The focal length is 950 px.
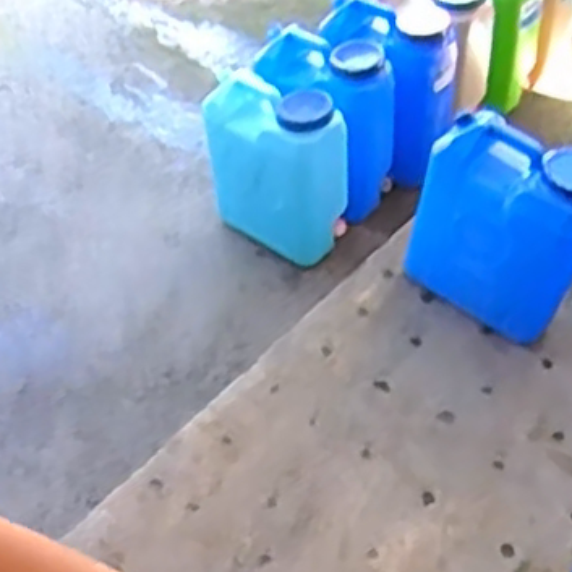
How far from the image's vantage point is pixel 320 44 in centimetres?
219.9

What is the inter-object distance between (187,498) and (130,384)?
1.355 ft

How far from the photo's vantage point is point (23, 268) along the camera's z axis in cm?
234.1

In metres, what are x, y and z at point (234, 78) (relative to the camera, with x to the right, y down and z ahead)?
(-0.117, -0.458, 2.142)

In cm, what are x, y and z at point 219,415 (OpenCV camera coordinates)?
(-12.8, 25.1, 183.3)

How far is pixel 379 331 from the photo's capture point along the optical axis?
77.40 inches

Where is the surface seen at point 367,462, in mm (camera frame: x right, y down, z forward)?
(151, 331, 1792)

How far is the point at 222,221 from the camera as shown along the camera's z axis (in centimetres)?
237.4

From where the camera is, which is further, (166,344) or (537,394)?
(166,344)

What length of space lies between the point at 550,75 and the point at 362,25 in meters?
0.745

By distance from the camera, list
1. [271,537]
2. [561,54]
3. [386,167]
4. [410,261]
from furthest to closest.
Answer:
[561,54], [386,167], [410,261], [271,537]

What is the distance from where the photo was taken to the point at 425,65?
7.365 feet

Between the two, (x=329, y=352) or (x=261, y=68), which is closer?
(x=329, y=352)

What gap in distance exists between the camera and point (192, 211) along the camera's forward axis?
2.381 meters

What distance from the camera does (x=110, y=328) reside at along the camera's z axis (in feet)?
7.069

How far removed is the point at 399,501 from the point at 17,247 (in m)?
1.232

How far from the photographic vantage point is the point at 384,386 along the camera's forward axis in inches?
74.45

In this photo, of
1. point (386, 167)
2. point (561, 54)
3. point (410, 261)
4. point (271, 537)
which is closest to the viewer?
point (271, 537)

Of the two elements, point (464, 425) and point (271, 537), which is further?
point (464, 425)

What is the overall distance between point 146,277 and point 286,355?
0.501 meters

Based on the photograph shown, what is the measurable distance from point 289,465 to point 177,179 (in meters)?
0.982

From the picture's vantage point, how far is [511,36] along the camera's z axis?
2.434m

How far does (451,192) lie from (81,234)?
1.008m
